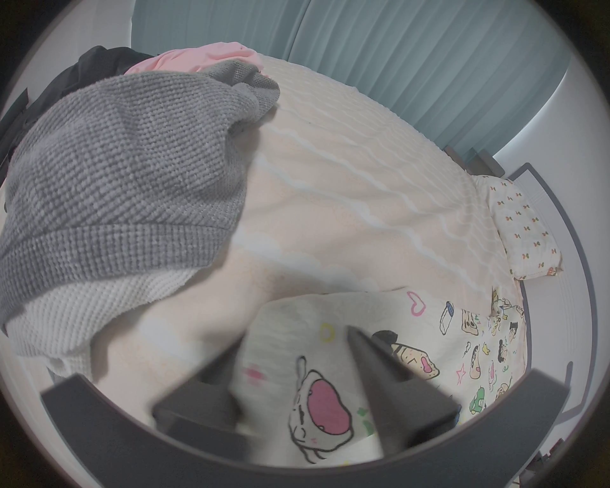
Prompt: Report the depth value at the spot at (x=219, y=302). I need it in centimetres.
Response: 8.2 centimetres from the camera.

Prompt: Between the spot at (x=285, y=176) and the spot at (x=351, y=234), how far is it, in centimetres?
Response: Around 7.9 centimetres, point to point.

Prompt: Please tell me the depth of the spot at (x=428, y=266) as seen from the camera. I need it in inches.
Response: Approximately 6.0 inches.

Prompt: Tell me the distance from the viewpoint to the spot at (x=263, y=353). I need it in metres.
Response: Depth: 0.086 metres.

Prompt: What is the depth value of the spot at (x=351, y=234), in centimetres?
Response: I'd say 13.5 centimetres.

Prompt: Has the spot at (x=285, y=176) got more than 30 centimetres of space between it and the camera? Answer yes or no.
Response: No

